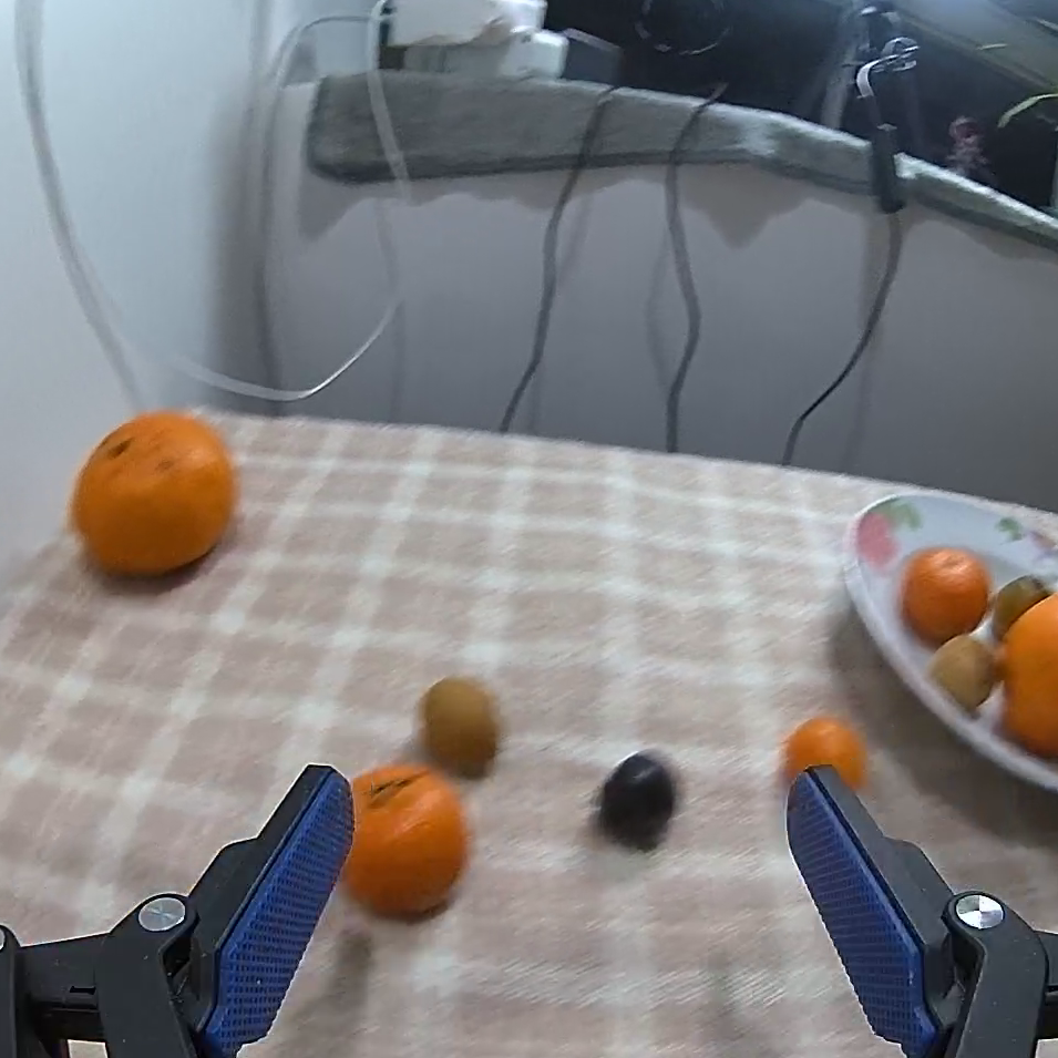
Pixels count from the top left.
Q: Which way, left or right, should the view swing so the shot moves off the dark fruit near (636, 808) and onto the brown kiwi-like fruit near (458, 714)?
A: Left
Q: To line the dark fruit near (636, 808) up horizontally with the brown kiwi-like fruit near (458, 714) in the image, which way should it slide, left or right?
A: Left
